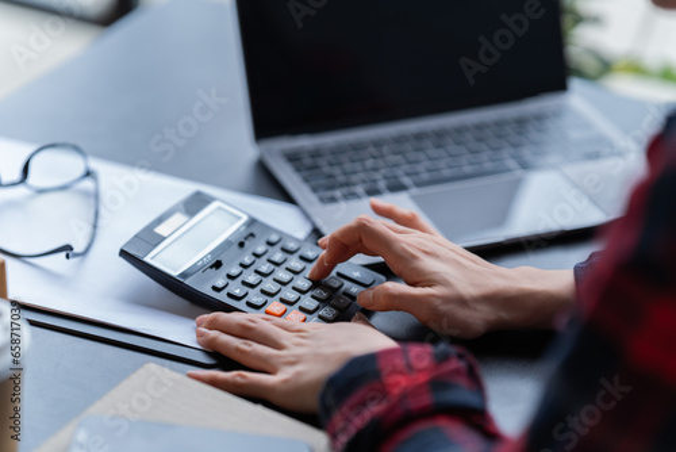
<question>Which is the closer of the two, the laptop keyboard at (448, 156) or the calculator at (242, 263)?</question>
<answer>calculator</answer>
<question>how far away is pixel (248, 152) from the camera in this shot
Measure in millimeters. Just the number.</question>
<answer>993</answer>
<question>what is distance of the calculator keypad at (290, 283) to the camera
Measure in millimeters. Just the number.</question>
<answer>820</answer>
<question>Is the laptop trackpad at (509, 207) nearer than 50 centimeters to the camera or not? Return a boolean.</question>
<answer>false</answer>
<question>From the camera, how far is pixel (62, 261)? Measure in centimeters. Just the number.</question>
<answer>83.9</answer>
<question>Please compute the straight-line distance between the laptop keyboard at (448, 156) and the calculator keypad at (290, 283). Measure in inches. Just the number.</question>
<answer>8.9</answer>
